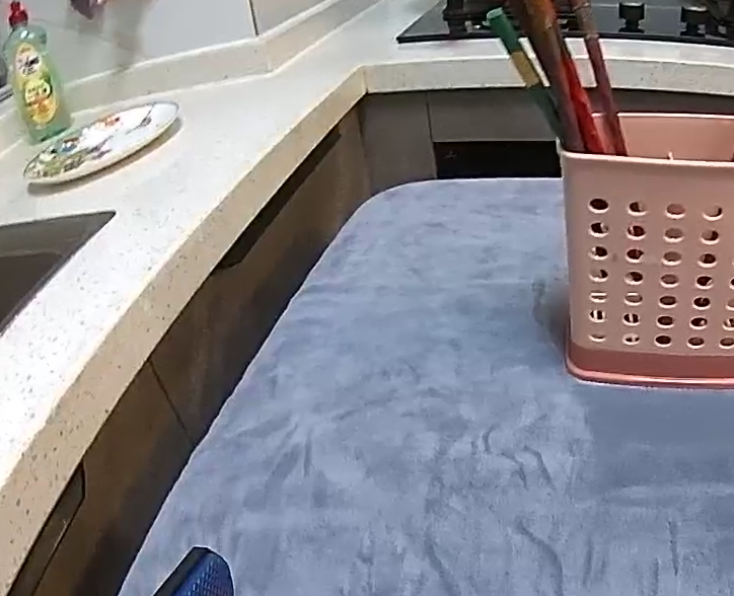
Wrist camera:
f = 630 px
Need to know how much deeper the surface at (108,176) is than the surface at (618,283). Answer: 30.8 centimeters
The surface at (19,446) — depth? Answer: 30.2 centimeters
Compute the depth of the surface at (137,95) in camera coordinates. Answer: 89.1 centimeters
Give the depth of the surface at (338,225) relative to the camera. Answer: 76.5 centimeters
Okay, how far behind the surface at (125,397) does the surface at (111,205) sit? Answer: 14.0 centimeters
